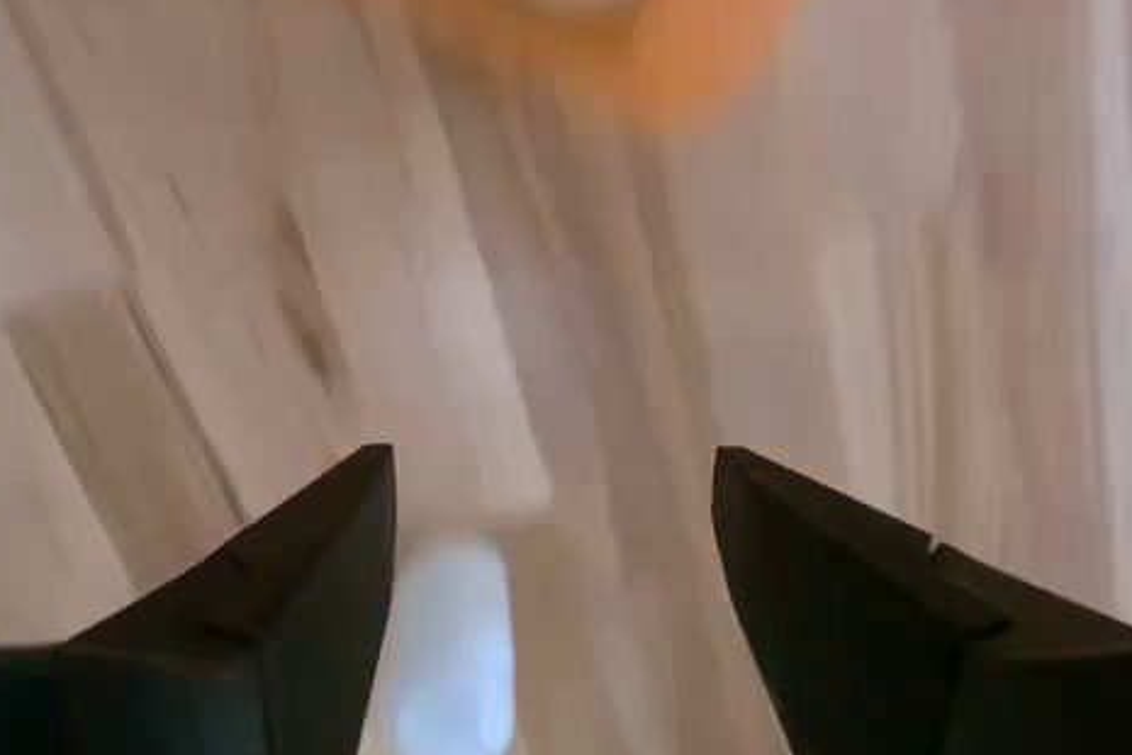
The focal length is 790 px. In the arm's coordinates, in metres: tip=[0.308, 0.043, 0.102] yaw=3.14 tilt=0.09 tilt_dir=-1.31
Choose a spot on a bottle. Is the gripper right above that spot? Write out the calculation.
Bottle: pixel (446, 656)
Going straight down, the gripper lands at: (538, 301)
Error right in the image ~ -0.026 m
Error up in the image ~ -0.114 m
Image right, in the arm's axes = (cos(yaw), sin(yaw)) = (cos(3.14), sin(3.14)) = (-1.000, 0.002)
Image up, in the arm's axes = (-sin(yaw), cos(yaw)) = (-0.002, -1.000)
Move = error right * image right + error up * image up = -0.026 * (-1.000, 0.002) + (-0.114) * (-0.002, -1.000) = (0.026, 0.114) m
Target = tip + move = (0.308, 0.043) + (0.026, 0.114) = (0.334, 0.157) m
Distance to move = sqrt(0.026**2 + 0.114**2) = 0.117 m
Lined up (within 0.02 m)? 0.117 >= 0.02, so no
